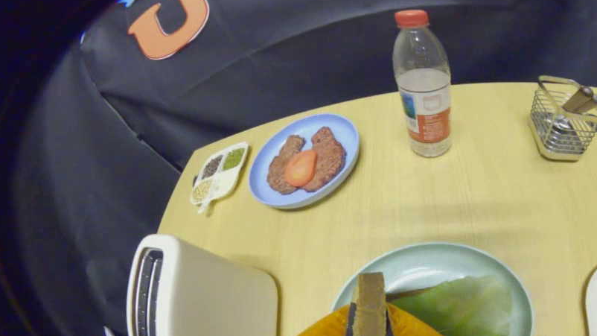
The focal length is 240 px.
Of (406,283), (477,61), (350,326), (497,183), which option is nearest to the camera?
(350,326)

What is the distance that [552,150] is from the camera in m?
0.18

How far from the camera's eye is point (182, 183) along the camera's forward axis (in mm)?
634

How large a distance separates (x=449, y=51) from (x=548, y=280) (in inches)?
22.39

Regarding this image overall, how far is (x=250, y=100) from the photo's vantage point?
675 millimetres

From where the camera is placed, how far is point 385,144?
1.205 ft

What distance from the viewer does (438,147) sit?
285 millimetres

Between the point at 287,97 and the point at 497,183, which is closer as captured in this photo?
the point at 497,183

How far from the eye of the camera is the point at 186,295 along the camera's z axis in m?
0.16

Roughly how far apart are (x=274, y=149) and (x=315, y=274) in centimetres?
27.9

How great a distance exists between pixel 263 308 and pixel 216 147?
53.0 centimetres

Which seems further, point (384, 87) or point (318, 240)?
point (384, 87)

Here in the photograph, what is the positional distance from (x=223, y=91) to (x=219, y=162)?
272mm

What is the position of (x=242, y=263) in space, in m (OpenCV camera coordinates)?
(-0.097, 0.162, 0.342)

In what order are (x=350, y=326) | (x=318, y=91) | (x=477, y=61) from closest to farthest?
(x=350, y=326), (x=477, y=61), (x=318, y=91)

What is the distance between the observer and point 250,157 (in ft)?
1.72

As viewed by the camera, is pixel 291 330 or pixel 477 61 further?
pixel 477 61

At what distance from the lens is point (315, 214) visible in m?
0.34

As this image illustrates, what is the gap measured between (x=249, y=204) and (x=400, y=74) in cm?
33.2

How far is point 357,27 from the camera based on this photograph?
0.46 m

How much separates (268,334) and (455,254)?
23.6 centimetres

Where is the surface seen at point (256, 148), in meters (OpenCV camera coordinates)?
(-0.097, -0.051, 0.537)

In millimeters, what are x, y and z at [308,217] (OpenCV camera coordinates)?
(13, 80, 340)
